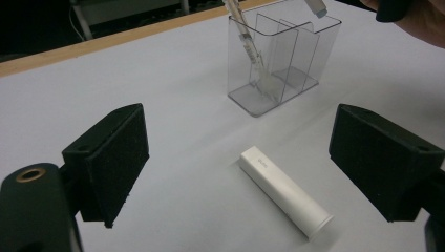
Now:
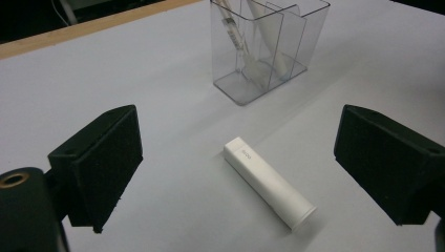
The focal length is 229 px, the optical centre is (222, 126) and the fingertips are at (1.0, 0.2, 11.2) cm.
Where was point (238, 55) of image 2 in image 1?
[253, 68]
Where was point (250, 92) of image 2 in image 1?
[264, 104]
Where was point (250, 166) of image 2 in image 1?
[266, 175]
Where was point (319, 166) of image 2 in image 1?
[334, 176]
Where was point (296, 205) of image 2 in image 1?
[313, 213]
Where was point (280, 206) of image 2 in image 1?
[297, 214]
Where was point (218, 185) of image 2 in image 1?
[234, 192]
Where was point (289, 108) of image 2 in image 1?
[302, 120]
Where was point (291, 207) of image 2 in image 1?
[308, 216]
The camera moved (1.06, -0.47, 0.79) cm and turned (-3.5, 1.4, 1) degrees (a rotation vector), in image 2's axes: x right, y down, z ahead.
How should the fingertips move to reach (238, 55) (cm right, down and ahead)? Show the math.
In image 1: (253, 68)
Lens distortion: small
With the camera's turn undone = (253, 68) rotated by (3.5, -1.4, -1) degrees = (247, 53)
Shift in x = 247 - 238 = 9 px, too small to triangulate
Estimated depth: about 22.5 cm
Right of the camera = (x - centre x) * depth / focal length = (238 - 222) * 22.5 / 229 = 1.6 cm
Down from the camera = (y - centre y) * depth / focal length = (55 - 126) * 22.5 / 229 = -7.0 cm
Offset = (right, down, depth) - fingertips = (1.6, -7.0, 22.5) - (1.0, 0.2, 11.2) = (0.6, -7.2, 11.3) cm
Between the fingers? no
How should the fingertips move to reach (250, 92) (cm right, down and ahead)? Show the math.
In image 1: (264, 104)
Lens distortion: small
With the camera's turn undone = (264, 104) rotated by (3.5, -1.4, -1) degrees = (258, 89)
Shift in x = 258 - 250 = 8 px, too small to triangulate
Estimated depth: about 26.0 cm
Right of the camera = (x - centre x) * depth / focal length = (250 - 222) * 26.0 / 229 = 3.2 cm
Down from the camera = (y - centre y) * depth / focal length = (92 - 126) * 26.0 / 229 = -3.9 cm
Offset = (right, down, depth) - fingertips = (3.2, -3.9, 26.0) - (1.0, 0.2, 11.2) = (2.2, -4.1, 14.8) cm
Between the fingers? no
